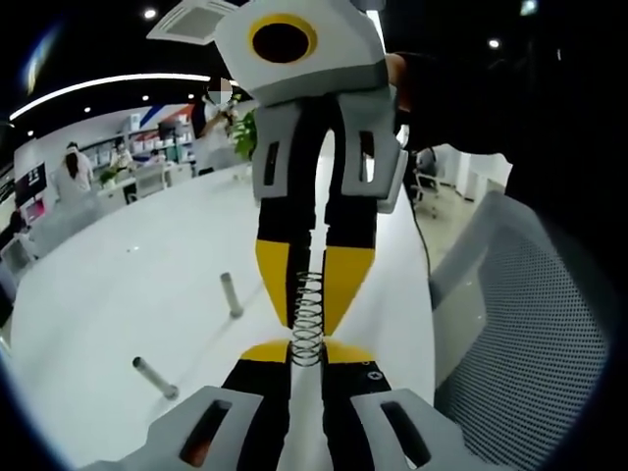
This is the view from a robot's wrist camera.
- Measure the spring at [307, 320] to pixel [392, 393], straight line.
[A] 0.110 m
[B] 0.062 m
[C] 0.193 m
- [B] 0.062 m
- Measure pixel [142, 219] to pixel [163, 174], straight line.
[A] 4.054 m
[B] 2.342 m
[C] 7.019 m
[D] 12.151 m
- [B] 2.342 m
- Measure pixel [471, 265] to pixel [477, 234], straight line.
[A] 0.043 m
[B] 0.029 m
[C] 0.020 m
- [A] 0.043 m
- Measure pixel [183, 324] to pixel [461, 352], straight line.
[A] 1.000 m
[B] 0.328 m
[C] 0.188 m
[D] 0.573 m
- [B] 0.328 m
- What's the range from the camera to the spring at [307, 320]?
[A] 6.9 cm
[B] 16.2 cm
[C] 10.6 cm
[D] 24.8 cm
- [C] 10.6 cm
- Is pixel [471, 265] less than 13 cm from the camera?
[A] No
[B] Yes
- [A] No
